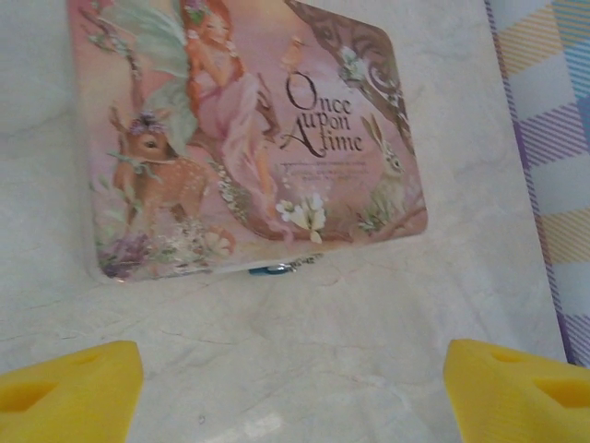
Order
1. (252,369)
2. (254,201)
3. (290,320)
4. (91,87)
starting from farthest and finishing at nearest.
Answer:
(290,320) → (252,369) → (254,201) → (91,87)

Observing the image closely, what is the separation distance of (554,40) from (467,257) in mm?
437

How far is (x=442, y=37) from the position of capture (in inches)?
20.86

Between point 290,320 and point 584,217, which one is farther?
point 584,217

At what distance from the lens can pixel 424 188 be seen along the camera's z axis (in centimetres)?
44.2

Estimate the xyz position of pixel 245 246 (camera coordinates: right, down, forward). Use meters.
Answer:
(-0.024, 0.013, 0.201)

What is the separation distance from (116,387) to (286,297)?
0.760 ft

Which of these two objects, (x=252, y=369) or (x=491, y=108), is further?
(x=491, y=108)

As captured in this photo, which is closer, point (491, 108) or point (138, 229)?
point (138, 229)

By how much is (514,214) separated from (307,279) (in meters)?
0.412

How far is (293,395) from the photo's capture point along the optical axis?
0.972 feet

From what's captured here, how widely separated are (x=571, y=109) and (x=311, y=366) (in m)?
0.616

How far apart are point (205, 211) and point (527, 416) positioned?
160 mm

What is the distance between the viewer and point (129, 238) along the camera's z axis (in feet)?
0.550

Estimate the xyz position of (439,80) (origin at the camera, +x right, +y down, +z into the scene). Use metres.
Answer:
(0.210, -0.200, 0.505)

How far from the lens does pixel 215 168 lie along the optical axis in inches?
7.85

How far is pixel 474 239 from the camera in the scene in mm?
483

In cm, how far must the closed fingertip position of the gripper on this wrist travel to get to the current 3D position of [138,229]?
11.1

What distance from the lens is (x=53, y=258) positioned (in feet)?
0.729

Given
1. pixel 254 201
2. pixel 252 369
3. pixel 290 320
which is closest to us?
pixel 254 201

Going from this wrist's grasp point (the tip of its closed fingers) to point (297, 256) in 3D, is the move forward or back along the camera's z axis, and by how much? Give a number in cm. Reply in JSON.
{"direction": "forward", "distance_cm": 12.7}

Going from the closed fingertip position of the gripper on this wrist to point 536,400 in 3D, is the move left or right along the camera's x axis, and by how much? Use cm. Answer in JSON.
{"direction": "right", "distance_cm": 4.2}

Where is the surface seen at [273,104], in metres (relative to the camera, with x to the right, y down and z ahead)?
(-0.010, -0.075, 0.229)

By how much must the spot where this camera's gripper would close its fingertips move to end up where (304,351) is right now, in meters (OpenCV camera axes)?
(0.012, 0.075, 0.216)

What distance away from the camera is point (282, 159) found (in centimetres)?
22.7

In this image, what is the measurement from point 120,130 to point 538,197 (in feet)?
2.310

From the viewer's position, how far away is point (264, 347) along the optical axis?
290 mm
